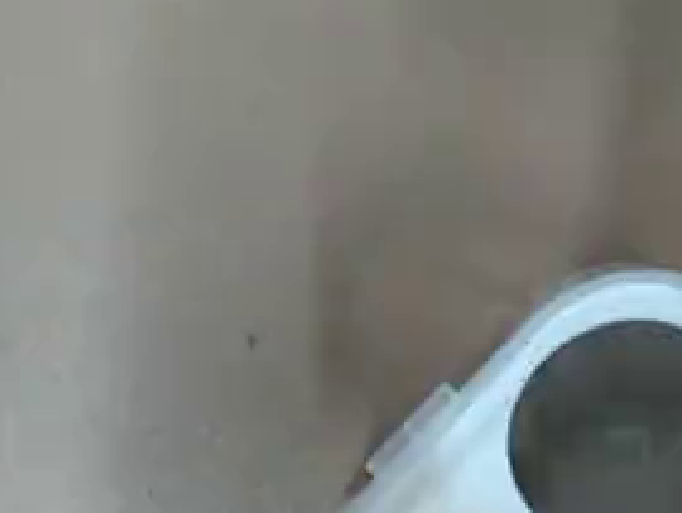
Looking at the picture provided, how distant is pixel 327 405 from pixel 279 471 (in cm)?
1.7

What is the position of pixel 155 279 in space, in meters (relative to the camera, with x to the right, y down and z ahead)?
(-0.035, 0.005, 0.197)

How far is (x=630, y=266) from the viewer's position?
0.587 feet

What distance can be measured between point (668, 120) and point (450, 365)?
0.202 ft

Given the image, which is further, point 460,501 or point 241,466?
point 241,466

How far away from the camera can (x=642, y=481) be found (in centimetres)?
17.3

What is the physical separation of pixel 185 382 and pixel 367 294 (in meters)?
0.040

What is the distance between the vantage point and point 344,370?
0.192 m

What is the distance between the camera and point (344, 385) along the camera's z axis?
19.2 cm

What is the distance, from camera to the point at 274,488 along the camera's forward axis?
197 mm

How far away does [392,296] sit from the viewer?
18.9cm

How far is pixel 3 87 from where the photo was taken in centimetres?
19.9

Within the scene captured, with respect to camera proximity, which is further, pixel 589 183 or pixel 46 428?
pixel 46 428

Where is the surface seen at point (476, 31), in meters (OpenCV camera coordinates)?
(0.025, -0.041, 0.181)

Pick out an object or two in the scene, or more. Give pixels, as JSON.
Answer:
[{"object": "clear egg carton", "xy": [635, 435]}]

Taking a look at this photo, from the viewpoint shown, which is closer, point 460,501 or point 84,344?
point 460,501

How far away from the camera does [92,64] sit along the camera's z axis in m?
0.195

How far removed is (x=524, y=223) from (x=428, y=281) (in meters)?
0.021
